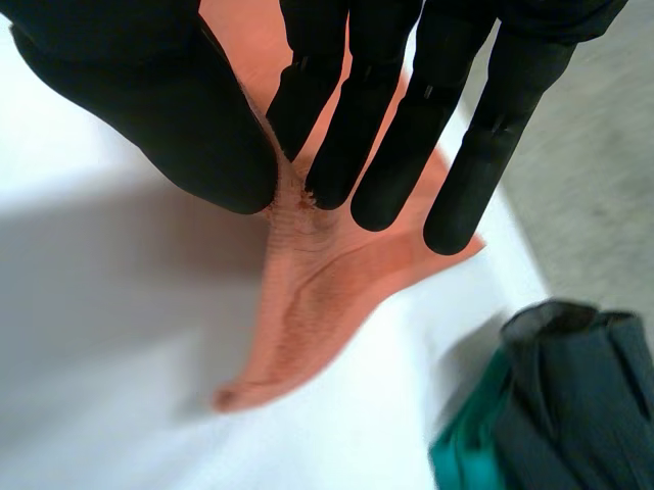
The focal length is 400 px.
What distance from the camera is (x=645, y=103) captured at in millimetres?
506

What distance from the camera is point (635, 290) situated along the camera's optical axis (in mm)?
559

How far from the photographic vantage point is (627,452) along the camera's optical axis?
8.49 inches

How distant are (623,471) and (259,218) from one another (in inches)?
9.51

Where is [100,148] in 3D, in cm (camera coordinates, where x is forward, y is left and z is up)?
(18.6, 10.4, 4.3)

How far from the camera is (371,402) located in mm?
253

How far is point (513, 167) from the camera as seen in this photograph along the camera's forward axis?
615mm

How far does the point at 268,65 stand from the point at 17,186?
0.626ft

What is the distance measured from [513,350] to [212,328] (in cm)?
19.2

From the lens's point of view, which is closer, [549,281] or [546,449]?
[546,449]

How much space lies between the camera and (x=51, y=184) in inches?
6.51

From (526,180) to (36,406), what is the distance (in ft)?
2.103

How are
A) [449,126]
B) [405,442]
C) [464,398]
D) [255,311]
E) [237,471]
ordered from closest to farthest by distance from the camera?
1. [237,471]
2. [255,311]
3. [405,442]
4. [464,398]
5. [449,126]

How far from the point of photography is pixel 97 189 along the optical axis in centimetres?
17.9

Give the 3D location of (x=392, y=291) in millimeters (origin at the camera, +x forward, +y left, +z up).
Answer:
(302, -52, -37)

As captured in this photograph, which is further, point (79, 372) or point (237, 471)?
point (237, 471)

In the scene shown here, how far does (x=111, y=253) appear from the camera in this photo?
0.570 feet

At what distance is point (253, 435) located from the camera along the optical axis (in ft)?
0.624

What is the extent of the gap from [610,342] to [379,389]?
0.465 ft

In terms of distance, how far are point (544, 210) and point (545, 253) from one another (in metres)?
0.067

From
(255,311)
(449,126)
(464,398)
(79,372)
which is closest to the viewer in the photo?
(79,372)

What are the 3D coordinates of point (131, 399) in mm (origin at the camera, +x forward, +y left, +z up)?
(159, 77, -63)

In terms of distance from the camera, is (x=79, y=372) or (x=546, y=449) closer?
(x=79, y=372)
